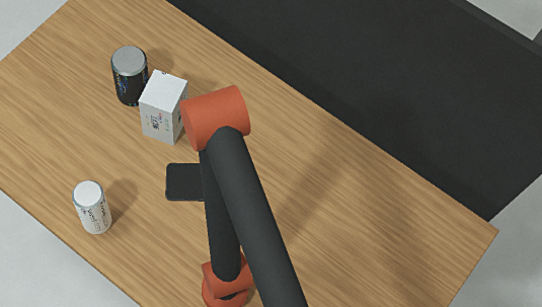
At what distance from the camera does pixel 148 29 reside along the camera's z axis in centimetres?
145.6

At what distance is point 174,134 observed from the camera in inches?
51.89

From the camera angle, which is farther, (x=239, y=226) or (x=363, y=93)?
(x=363, y=93)

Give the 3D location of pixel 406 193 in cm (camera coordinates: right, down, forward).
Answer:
(25.4, 7.4, 135.4)

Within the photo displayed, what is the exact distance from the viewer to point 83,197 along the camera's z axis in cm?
114.3

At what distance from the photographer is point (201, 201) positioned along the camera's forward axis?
4.270 ft

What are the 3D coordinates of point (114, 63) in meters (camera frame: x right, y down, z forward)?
(-0.283, -0.164, 1.273)

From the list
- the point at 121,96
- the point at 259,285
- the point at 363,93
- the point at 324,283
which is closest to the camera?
the point at 259,285

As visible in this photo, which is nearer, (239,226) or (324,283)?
(239,226)

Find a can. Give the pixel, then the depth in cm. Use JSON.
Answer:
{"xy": [91, 206], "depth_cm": 113.9}

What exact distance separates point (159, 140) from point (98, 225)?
0.219 m

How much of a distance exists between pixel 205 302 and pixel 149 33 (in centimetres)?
57.5

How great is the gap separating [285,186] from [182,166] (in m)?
0.196

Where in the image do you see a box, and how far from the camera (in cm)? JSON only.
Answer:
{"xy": [162, 106], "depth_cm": 123.4}

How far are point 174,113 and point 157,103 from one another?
0.038 m

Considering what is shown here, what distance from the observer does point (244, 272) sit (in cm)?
111.6

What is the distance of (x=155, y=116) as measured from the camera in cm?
126.3

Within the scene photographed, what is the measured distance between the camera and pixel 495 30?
123.5 centimetres

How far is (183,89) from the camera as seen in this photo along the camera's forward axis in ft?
4.127
